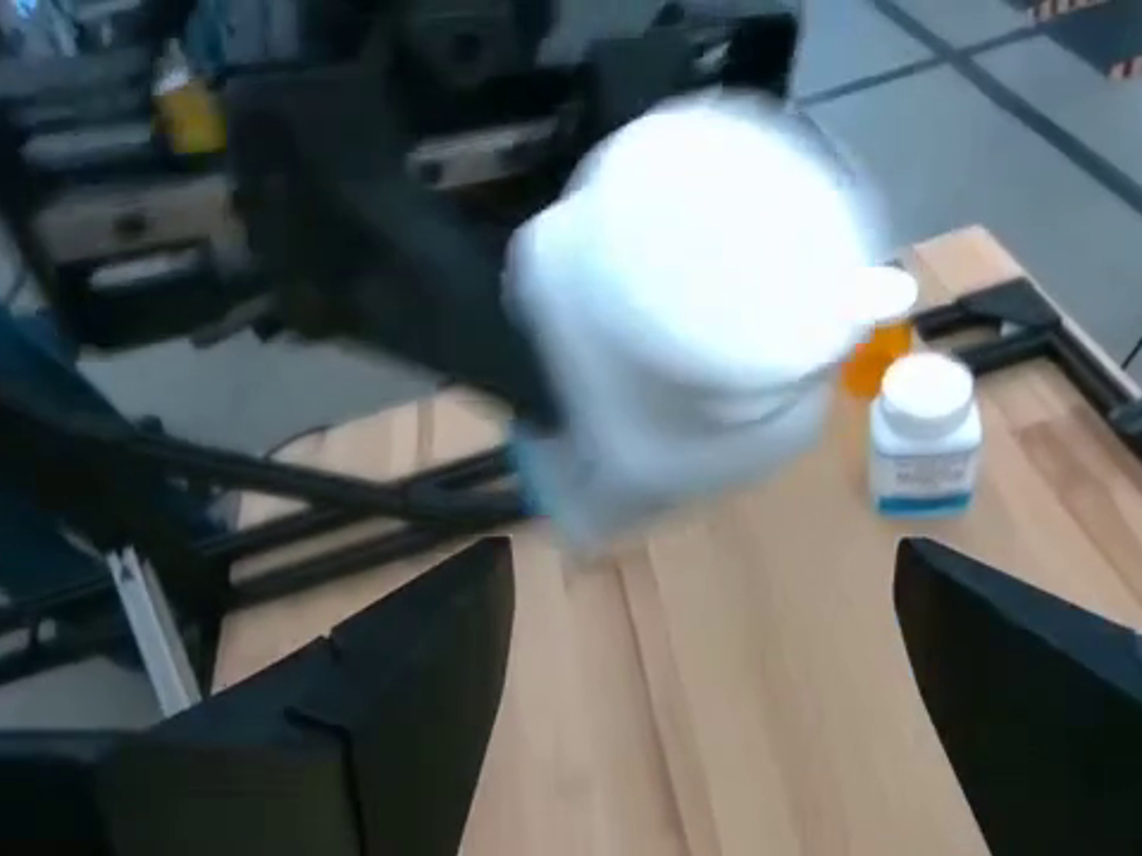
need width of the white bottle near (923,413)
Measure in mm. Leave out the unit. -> 49
